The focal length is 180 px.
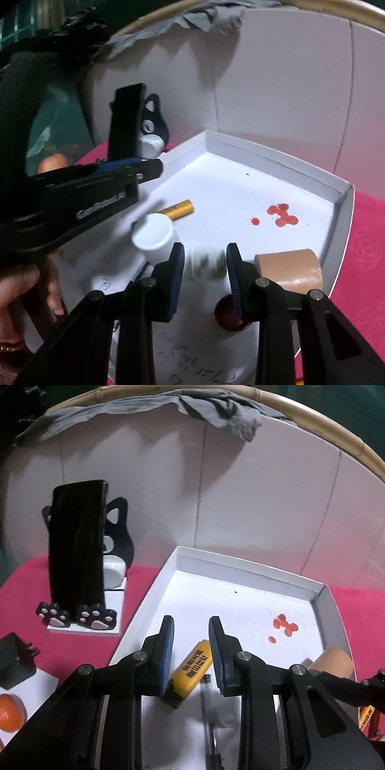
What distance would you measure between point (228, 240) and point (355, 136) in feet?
0.72

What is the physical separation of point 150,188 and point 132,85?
7.18 inches

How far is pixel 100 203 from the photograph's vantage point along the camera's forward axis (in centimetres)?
8.1

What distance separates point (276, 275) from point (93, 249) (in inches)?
8.45

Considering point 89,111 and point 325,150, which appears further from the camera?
point 89,111

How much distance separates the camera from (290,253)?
0.401 ft

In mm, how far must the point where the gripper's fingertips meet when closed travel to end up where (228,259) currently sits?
22

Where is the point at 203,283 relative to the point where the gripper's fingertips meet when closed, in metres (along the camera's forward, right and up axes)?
(0.032, 0.000, -0.044)

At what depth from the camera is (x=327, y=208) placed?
0.19 m

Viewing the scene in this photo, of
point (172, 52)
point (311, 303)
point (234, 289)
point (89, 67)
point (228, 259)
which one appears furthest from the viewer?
point (89, 67)

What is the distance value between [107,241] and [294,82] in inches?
12.39

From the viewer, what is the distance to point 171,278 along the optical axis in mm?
84

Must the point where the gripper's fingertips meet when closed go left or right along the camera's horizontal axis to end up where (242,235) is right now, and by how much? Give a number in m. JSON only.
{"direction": "right", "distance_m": 0.044}

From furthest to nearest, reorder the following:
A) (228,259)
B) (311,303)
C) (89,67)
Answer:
(89,67), (228,259), (311,303)

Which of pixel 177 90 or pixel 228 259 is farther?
pixel 177 90

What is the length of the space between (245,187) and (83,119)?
1.479 ft

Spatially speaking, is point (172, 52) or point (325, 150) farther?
point (172, 52)

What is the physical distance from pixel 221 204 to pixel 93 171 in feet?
0.51

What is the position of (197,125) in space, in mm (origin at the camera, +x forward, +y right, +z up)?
(302, 8, 117)

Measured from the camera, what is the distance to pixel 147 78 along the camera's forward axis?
28.7cm

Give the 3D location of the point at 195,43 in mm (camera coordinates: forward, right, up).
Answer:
(203, 0, 219)

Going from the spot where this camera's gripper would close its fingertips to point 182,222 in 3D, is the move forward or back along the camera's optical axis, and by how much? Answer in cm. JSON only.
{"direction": "forward", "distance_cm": 9.1}

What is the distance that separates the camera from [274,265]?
11.4 centimetres

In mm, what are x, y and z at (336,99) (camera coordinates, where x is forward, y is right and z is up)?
(152, 175, 119)

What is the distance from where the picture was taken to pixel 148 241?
0.442 ft

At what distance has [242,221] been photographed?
204mm

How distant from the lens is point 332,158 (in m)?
0.20
